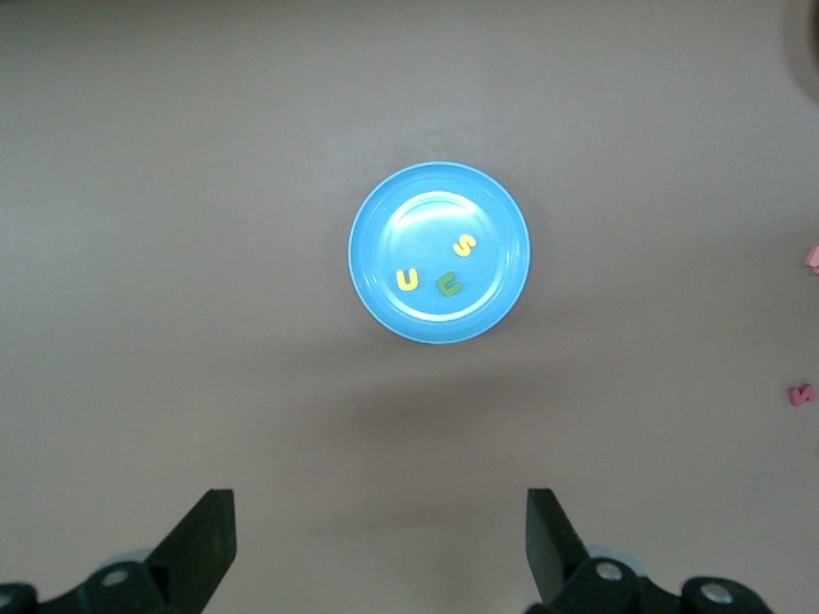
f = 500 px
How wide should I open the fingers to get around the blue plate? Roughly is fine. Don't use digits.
Twenty centimetres.
